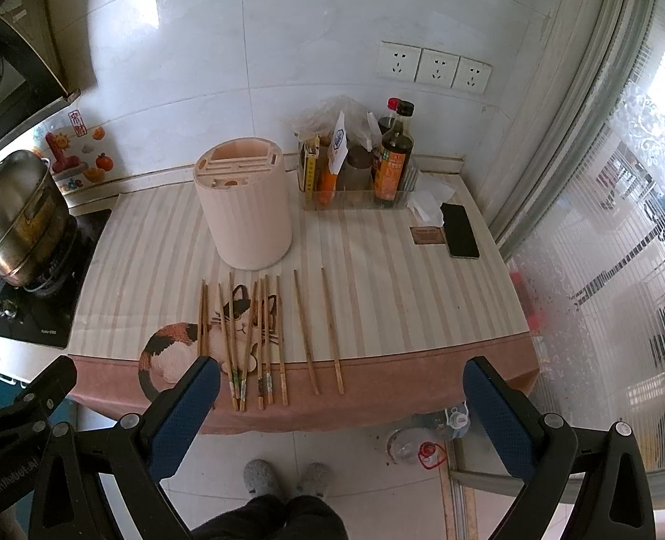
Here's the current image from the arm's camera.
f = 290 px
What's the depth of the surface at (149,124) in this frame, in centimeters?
53.9 centimeters.
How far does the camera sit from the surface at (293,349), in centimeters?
47.9 centimeters.
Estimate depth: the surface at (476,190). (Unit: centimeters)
74.1 centimeters.
